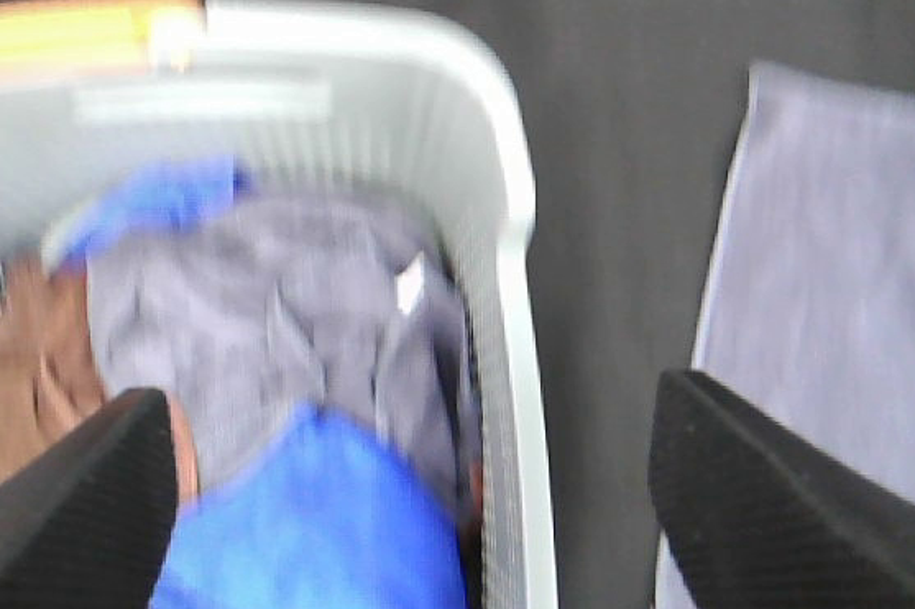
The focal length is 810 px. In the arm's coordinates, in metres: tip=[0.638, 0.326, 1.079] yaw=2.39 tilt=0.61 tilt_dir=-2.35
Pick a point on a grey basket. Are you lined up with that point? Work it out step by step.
Grey basket: at (516, 358)
Going straight down, the gripper lands at: (378, 426)
Error right in the picture ≈ 0.051 m
Error up in the picture ≈ 0.027 m
Picture right, in the arm's axes = (cos(yaw), sin(yaw)) = (cos(2.39), sin(2.39)) = (-0.731, 0.683)
Picture up, in the arm's axes = (-sin(yaw), cos(yaw)) = (-0.683, -0.731)
Move = error right × picture right + error up × picture up = 0.051 × (-0.731, 0.683) + 0.027 × (-0.683, -0.731) = (-0.056, 0.015) m
Goal = tip + move = (0.638, 0.326) + (-0.056, 0.015) = (0.582, 0.341) m
Length of the move = √((-0.056)² + 0.015²) = 0.058 m
Lined up (within 0.02 m)? 0.058 ≥ 0.02, so no
